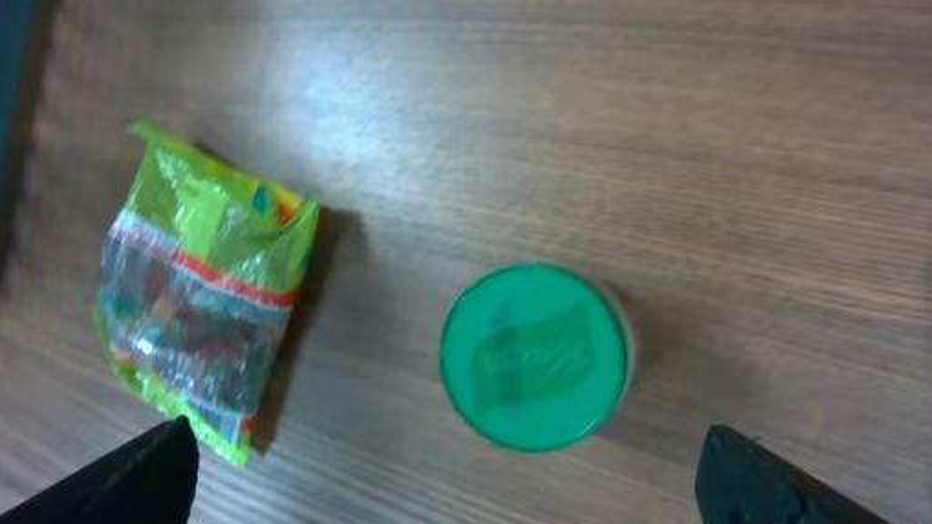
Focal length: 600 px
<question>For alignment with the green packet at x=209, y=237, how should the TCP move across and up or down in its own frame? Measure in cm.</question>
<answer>13.8 left / 7.2 down</answer>
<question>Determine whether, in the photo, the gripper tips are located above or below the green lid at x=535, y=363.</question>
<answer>below</answer>
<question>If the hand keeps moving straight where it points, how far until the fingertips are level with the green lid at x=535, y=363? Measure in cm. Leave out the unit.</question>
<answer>9.7</answer>
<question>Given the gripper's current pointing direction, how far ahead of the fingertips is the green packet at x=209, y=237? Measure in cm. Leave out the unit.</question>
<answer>23.7</answer>
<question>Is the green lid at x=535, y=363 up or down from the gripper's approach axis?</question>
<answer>down</answer>
